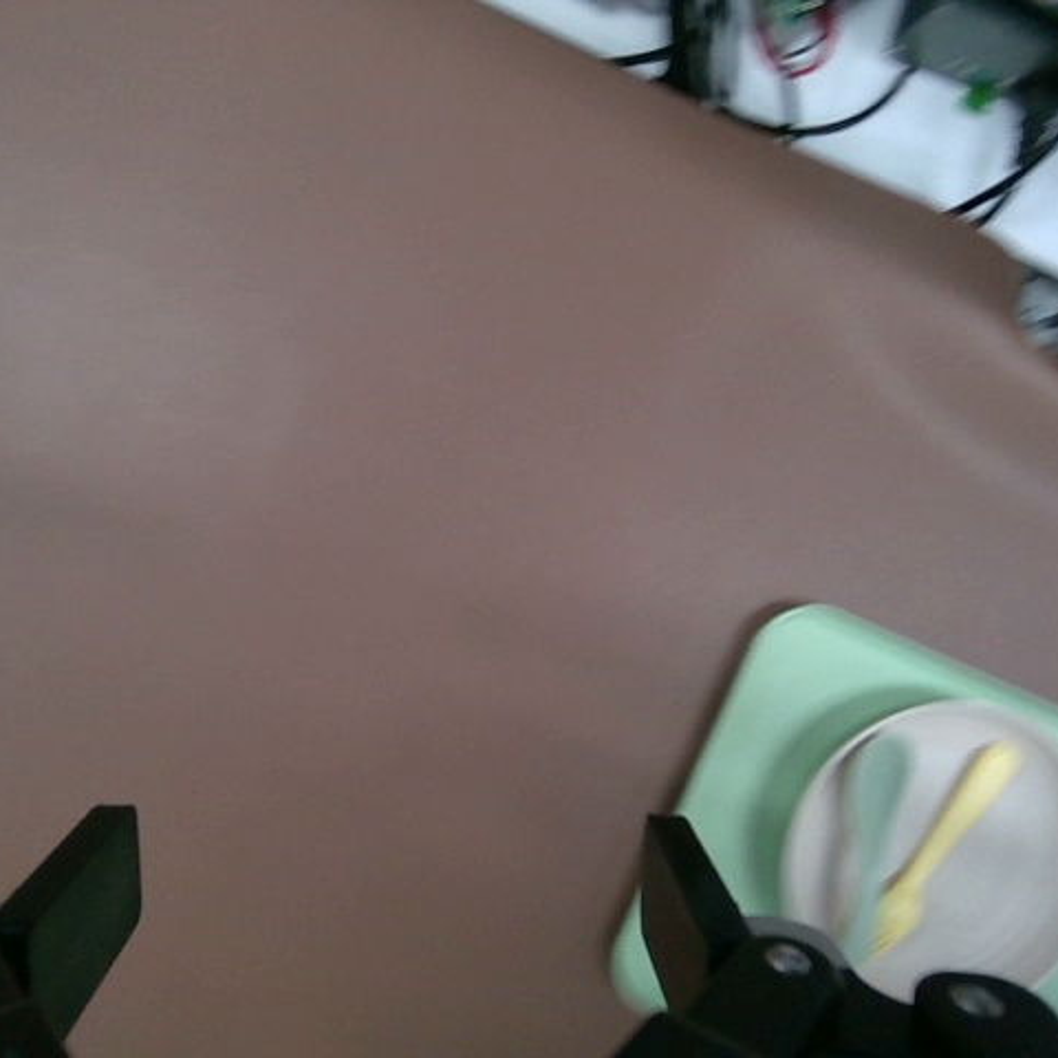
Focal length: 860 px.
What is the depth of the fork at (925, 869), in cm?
51.3
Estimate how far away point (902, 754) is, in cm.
50.8
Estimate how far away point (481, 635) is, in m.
0.502
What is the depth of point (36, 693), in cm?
48.8
